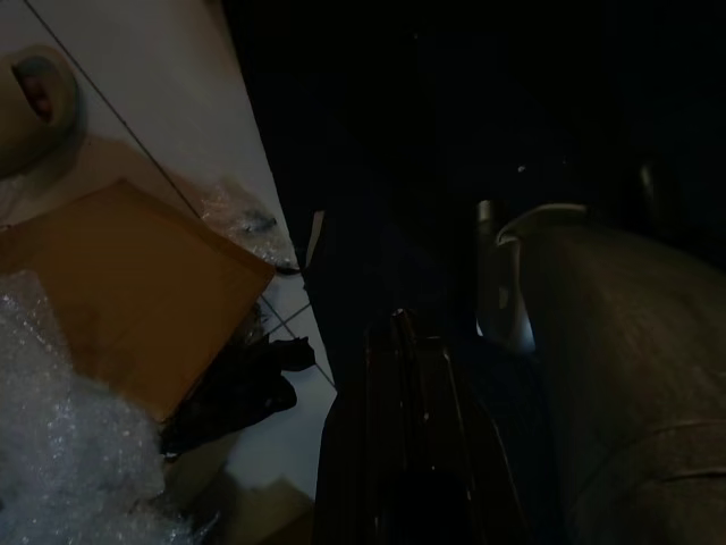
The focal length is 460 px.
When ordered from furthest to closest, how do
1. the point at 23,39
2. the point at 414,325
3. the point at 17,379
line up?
the point at 23,39 > the point at 17,379 > the point at 414,325

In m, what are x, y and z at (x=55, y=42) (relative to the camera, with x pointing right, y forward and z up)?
(-0.399, 0.590, 0.301)

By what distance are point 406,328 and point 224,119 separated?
0.613 meters

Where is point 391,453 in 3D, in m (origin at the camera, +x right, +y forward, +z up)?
(0.004, 0.066, -0.026)

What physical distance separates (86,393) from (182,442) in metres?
0.089

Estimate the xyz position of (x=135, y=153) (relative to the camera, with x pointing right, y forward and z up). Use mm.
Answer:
(-325, 654, 173)

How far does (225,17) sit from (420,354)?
2.126ft

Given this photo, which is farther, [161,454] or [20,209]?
[20,209]

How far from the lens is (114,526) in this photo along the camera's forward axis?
1.238ft

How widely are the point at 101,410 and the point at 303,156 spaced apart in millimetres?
388

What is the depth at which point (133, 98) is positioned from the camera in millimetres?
630

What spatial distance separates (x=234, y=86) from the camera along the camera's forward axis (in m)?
0.611

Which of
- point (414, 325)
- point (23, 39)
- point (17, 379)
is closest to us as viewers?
point (414, 325)

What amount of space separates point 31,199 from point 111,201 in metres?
0.224

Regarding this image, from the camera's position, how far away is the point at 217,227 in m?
0.646

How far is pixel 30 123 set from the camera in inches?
23.89

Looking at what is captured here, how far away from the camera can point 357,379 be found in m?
0.079

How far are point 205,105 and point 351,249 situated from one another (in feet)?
0.924

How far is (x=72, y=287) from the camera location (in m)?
0.432

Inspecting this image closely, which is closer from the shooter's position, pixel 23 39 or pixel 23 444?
pixel 23 444

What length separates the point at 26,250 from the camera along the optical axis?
0.438m

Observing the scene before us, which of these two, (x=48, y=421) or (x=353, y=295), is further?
(x=353, y=295)

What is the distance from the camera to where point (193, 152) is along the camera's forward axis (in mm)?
640
